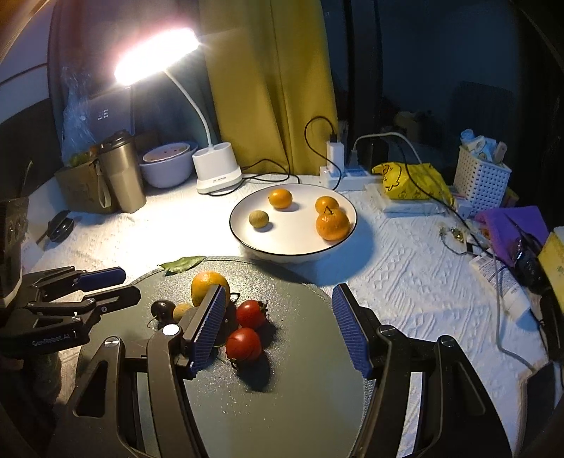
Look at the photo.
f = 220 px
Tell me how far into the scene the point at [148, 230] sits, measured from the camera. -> Roughly 33.4 centimeters.
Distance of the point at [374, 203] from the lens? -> 35.5 centimeters.
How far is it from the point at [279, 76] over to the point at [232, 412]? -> Somewhere around 49.1 centimeters.
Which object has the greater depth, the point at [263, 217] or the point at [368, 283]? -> Probably the point at [263, 217].
